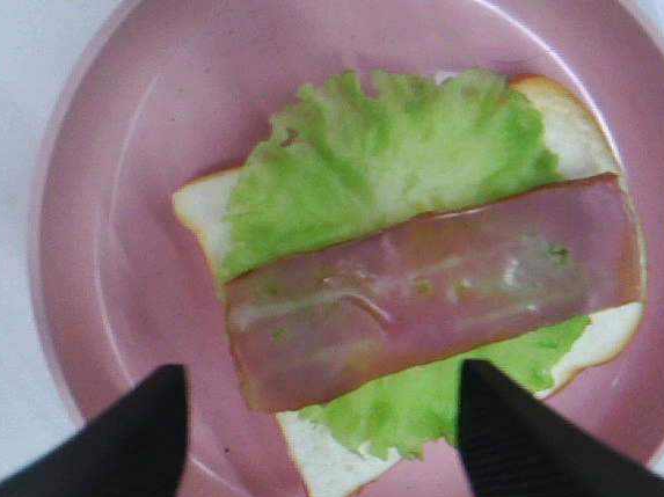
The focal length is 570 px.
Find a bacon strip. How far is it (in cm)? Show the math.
Position in the image: (437, 286)
Edge pixels: (233, 352), (633, 227)
Apparent span = √((633 − 233)² + (352 − 227)²) = 419 px
Real span ≈ 12.5 cm
Distance from the camera = focal length × real span ÷ apparent span = 570 × 12.5 ÷ 419 = 17.0 cm
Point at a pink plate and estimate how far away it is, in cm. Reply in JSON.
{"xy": [173, 93], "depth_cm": 17.5}
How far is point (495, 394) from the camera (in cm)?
10.0
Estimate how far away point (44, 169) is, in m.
0.155
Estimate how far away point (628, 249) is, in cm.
17.4
